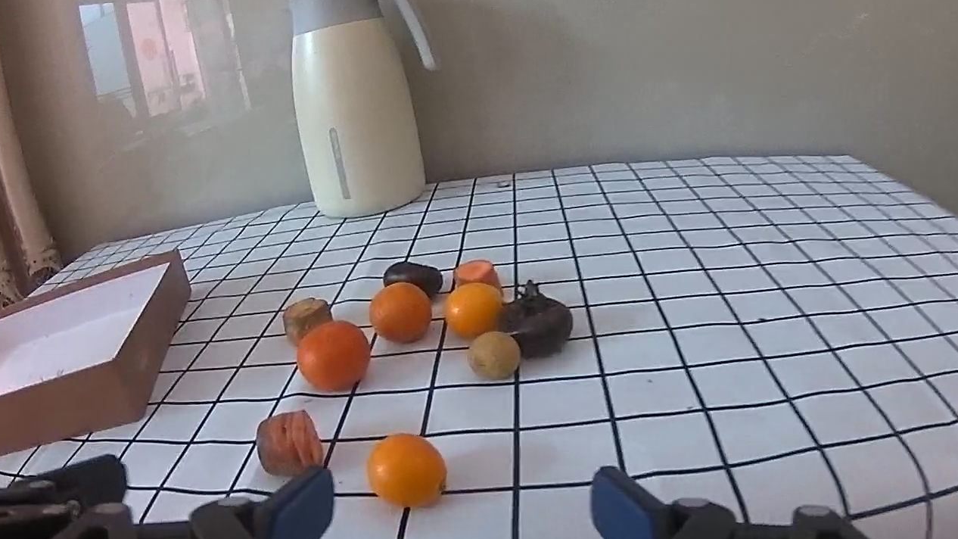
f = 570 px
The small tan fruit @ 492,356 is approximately 1.1 inches in width.
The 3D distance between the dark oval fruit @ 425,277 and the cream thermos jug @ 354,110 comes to 10.3 inches.
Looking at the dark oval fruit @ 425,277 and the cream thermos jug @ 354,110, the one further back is the cream thermos jug.
